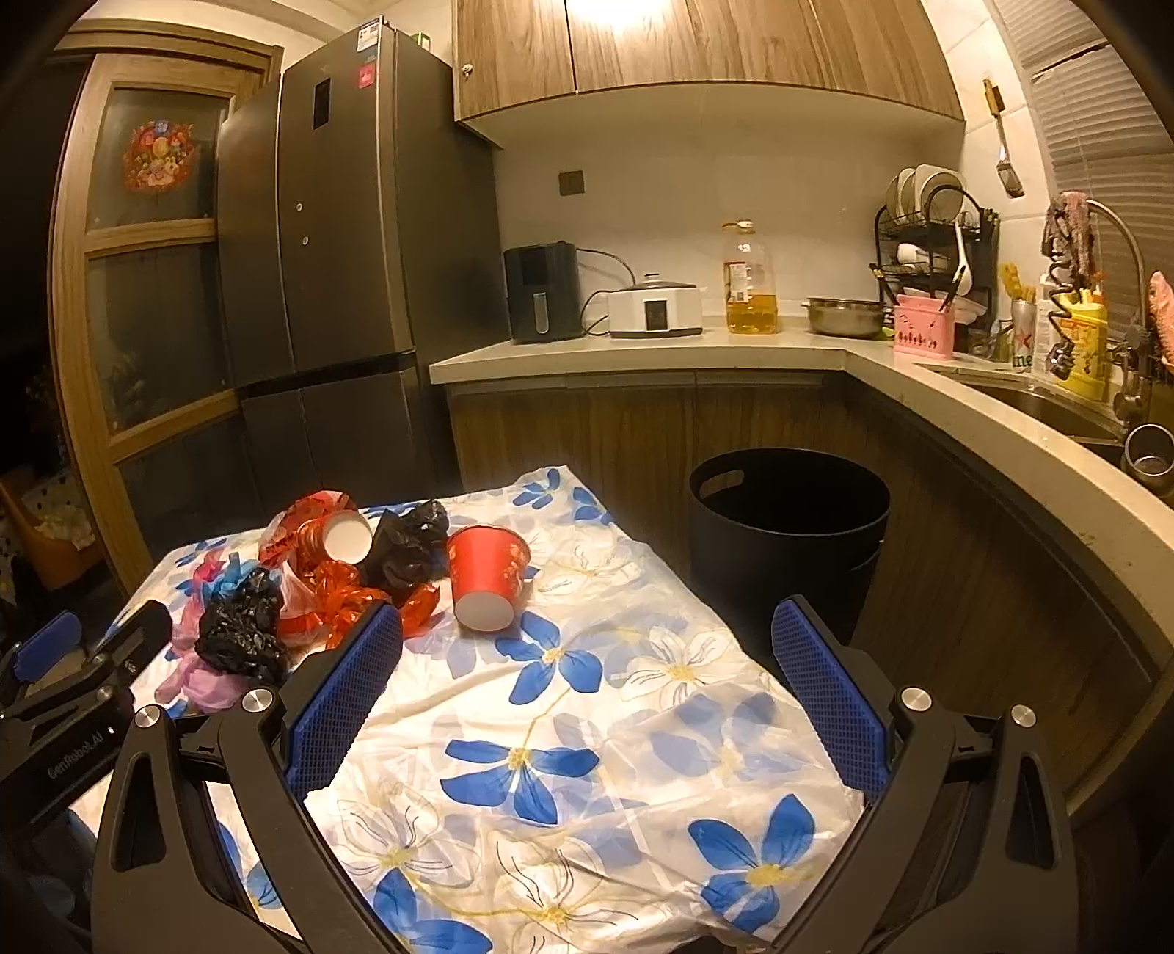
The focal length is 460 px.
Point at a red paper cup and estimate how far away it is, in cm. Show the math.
Position in the image: (486, 558)
Endpoints: (450, 579), (522, 579)
Apparent size = 522 - 450 = 72 px
True size: about 6.1 cm
Depth = focal length * true size / apparent size = 460 * 6.1 / 72 = 39.0 cm
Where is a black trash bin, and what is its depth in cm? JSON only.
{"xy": [792, 521], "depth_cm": 54.4}
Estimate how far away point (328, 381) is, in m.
1.001
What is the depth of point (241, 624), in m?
0.282
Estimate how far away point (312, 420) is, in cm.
106.2
